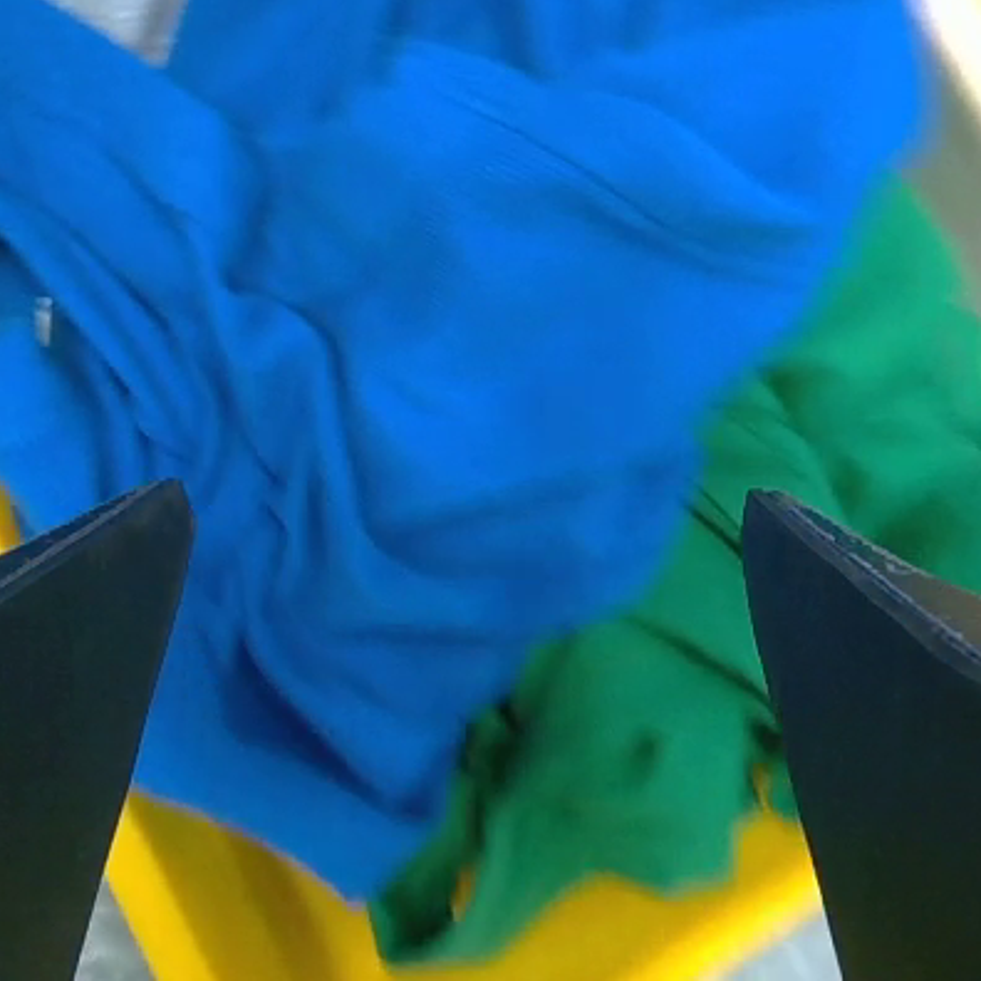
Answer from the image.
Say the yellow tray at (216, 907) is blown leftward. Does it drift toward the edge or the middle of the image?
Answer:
the edge
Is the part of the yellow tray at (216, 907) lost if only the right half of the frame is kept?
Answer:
yes
